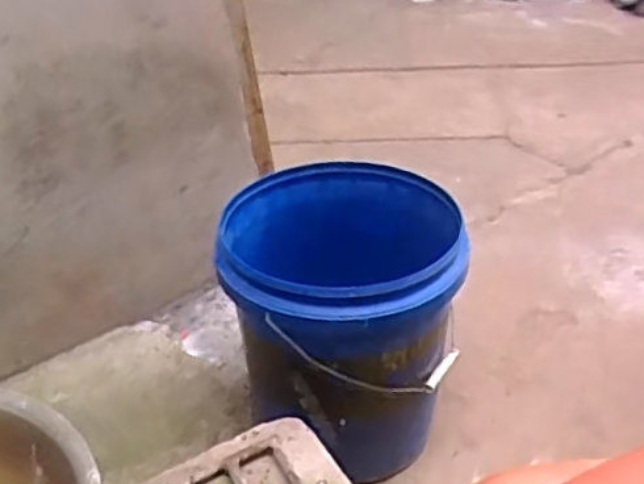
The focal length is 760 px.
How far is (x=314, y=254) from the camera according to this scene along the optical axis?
1.062 meters

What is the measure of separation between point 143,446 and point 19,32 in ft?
1.747

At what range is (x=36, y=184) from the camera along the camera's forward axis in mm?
1042

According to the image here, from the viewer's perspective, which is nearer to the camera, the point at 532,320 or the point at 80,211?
the point at 80,211

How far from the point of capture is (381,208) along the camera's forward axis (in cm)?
103.6

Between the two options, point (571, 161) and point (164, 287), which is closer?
point (164, 287)

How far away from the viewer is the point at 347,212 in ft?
3.478

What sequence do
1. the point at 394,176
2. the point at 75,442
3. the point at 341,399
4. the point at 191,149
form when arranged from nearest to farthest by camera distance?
the point at 75,442 → the point at 341,399 → the point at 394,176 → the point at 191,149

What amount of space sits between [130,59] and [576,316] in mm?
786

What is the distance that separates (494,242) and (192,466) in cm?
82.8

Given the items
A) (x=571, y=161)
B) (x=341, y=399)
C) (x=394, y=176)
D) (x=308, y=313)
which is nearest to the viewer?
(x=308, y=313)

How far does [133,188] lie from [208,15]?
0.885 feet

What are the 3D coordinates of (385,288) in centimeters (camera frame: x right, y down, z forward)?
(6.8, 5.0, 81.2)

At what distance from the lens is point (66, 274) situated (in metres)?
1.141

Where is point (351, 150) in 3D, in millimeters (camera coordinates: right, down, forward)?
(70, -211, 1810)

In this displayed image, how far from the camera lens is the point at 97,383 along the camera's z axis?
1.103m

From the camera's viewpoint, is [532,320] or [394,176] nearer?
[394,176]

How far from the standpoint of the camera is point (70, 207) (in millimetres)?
1086

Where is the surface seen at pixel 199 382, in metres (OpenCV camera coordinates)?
(-0.186, 0.213, 1.151)

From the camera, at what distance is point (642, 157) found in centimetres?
162.6

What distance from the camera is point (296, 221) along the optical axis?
1.059 m

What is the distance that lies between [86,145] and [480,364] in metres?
0.668

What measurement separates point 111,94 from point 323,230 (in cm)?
33.4
